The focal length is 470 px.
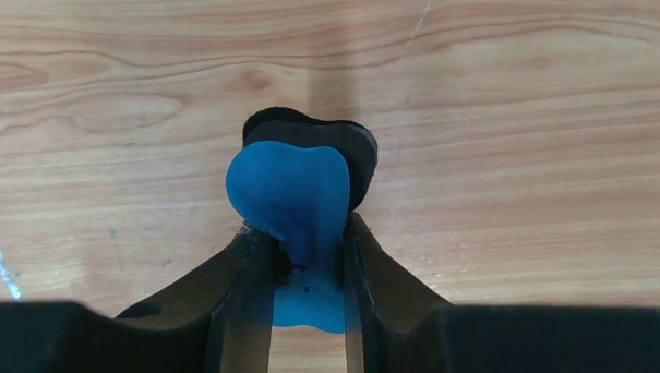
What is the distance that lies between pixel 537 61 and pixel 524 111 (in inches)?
0.78

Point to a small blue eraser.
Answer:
(290, 191)

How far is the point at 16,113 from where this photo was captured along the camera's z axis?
17.9 centimetres

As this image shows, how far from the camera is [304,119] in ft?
0.416

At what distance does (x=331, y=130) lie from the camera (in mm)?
120

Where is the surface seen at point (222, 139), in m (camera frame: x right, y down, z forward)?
(-0.042, -0.019, 0.184)

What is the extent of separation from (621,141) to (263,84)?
0.145m

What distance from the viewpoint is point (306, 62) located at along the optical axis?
17.6 centimetres

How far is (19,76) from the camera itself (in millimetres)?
175

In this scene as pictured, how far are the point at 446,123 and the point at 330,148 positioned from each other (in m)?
0.087

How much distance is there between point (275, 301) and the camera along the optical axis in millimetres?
138

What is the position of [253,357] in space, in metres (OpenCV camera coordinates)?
(-0.016, 0.036, 0.100)

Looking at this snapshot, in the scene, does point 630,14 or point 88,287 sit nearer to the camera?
point 630,14

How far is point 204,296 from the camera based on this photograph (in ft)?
0.272

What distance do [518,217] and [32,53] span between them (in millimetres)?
203

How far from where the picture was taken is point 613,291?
8.17 inches

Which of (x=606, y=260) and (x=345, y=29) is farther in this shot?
(x=606, y=260)
